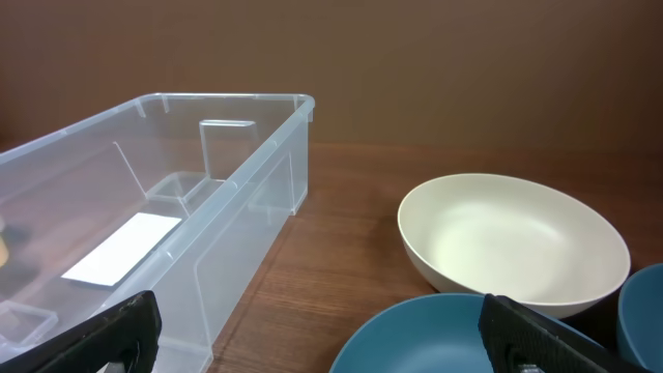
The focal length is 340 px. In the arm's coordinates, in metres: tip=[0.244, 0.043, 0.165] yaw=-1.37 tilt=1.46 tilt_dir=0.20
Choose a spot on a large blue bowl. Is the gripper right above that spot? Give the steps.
Large blue bowl: at (640, 295)
Where the gripper would land: below the picture
Gap right in the picture ≈ 0.239 m
Gap up in the picture ≈ 0.120 m
Picture right, in the arm's axes = (cos(yaw), sin(yaw)) = (cos(-1.37), sin(-1.37)) = (0.199, -0.980)
Picture up, in the arm's axes = (-sin(yaw), cos(yaw)) = (0.980, 0.199)
Move = gap right * picture right + gap up * picture up = 0.239 * (0.199, -0.980) + 0.120 * (0.980, 0.199) = (0.165, -0.210) m
Target = tip + move = (0.244, 0.043) + (0.165, -0.210) = (0.409, -0.167) m
Distance to move = sqrt(0.165^2 + (-0.210)^2) = 0.267 m
Lined up (within 0.02 m)? 0.267 >= 0.02, so no
